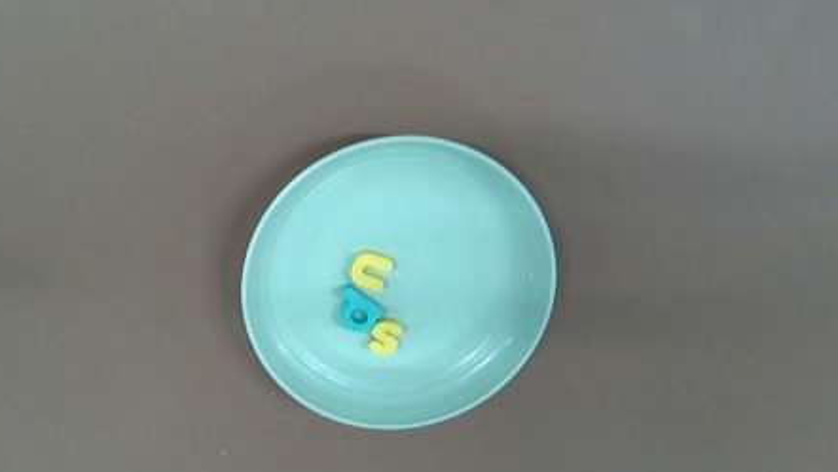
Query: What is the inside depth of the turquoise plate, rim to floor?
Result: 19 millimeters
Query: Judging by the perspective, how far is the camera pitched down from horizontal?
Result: 69 deg
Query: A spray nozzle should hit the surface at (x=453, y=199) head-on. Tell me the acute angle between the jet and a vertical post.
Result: 3 deg
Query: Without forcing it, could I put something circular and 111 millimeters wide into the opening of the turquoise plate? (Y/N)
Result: Y
